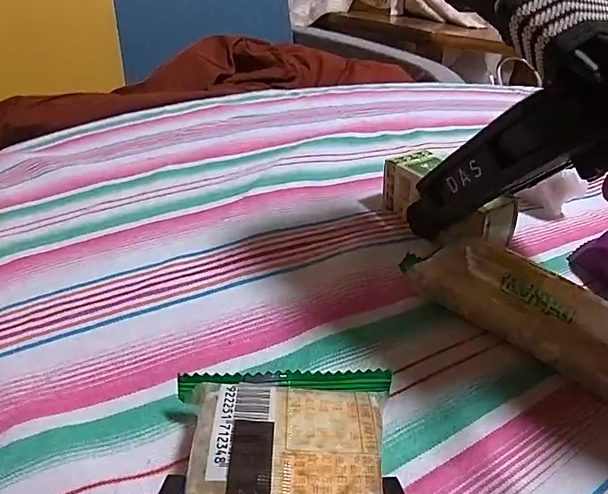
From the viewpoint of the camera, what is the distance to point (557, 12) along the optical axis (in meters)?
0.115

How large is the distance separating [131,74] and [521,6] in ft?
2.881

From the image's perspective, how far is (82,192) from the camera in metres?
0.277

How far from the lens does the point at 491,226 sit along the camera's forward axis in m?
0.218

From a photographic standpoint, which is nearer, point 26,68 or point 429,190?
point 429,190

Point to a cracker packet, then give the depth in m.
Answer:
[291,441], 0.109 m

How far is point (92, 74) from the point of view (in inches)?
32.28

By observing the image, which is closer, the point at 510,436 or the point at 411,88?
the point at 510,436

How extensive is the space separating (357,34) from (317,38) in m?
0.194

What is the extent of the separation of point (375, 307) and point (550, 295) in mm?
73

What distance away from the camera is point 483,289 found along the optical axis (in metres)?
0.184

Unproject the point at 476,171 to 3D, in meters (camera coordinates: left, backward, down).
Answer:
(-0.056, -0.150, -0.027)

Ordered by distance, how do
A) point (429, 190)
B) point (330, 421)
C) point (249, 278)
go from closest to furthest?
point (330, 421) < point (429, 190) < point (249, 278)

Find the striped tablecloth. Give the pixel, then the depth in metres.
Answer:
(48,285), 0.196 metres

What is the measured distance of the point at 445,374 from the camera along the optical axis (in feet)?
0.529

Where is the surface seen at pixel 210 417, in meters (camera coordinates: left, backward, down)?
(0.024, -0.116, 0.043)

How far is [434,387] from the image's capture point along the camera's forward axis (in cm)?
15.6

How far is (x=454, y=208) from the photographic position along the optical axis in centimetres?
16.5

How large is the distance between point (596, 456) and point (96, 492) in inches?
6.39
